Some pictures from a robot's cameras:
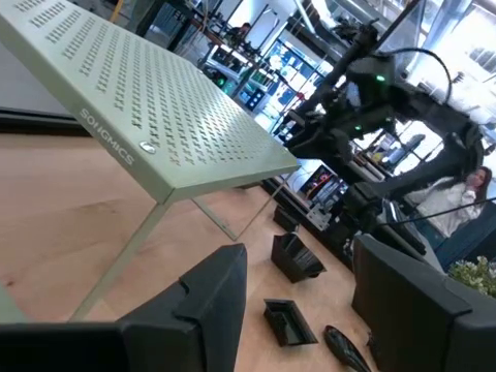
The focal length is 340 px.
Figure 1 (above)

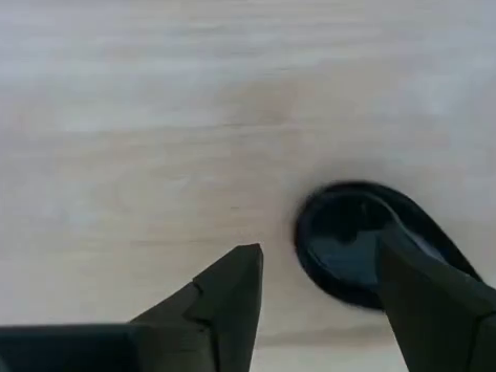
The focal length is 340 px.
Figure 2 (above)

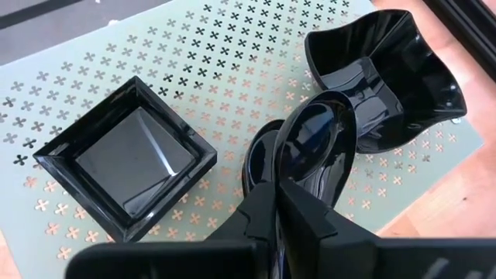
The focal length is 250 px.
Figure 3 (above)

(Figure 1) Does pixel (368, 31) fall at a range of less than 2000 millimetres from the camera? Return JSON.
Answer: {"answer": true}
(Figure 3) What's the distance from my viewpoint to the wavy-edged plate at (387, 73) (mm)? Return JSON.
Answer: {"answer_mm": 194}
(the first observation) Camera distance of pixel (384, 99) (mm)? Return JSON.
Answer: {"answer_mm": 574}
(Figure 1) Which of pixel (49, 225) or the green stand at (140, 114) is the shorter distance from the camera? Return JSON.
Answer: {"answer": "green stand at (140, 114)"}
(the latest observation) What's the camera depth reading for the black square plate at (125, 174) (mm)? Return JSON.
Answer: {"answer_mm": 138}
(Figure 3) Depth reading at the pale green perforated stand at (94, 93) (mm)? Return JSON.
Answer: {"answer_mm": 171}
